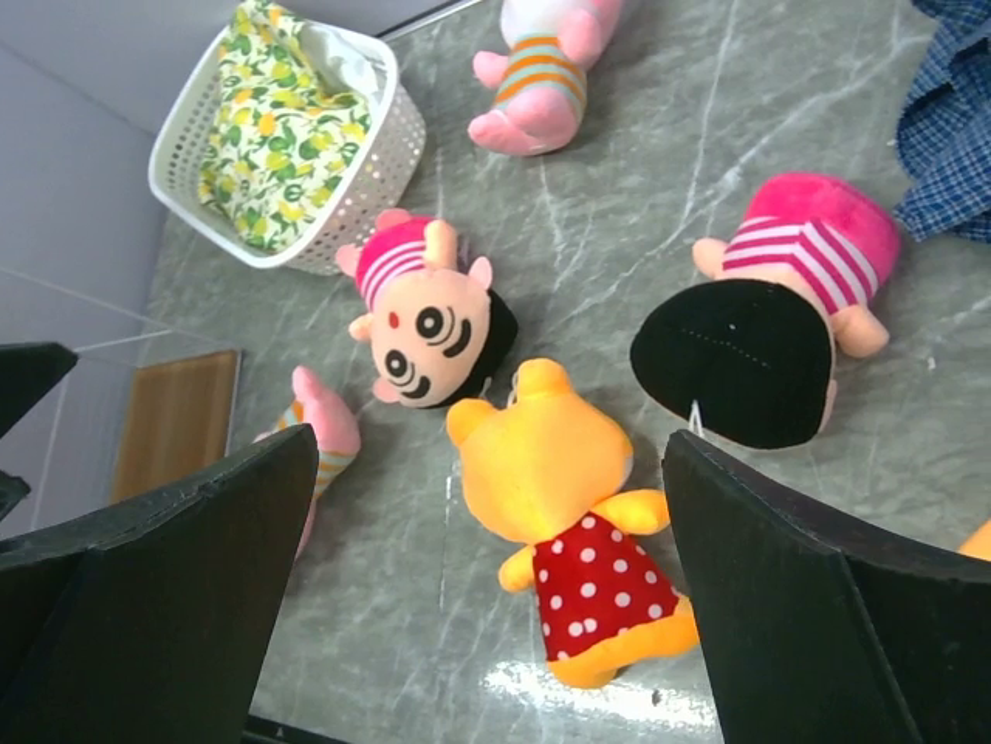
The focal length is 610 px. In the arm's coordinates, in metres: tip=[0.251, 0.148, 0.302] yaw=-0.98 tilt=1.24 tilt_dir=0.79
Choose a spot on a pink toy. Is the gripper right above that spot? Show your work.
Pink toy: at (555, 37)
Spot straight below the gripper: (732, 518)
Gap right in the picture ≈ -0.083 m
Gap up in the picture ≈ 0.369 m
Picture right, in the arm's axes = (cos(yaw), sin(yaw)) = (cos(-0.98), sin(-0.98)) = (0.557, -0.830)
Picture up, in the arm's axes = (-sin(yaw), cos(yaw)) = (0.830, 0.557)
Move = gap right · picture right + gap up · picture up = -0.083 · (0.557, -0.830) + 0.369 · (0.830, 0.557) = (0.260, 0.274) m
New position = tip + move = (0.251, 0.148) + (0.260, 0.274) = (0.511, 0.422) m
Distance to move = √(0.260² + 0.274²) = 0.378 m
Lined up (within 0.02 m)? 0.378 ≥ 0.02, so no
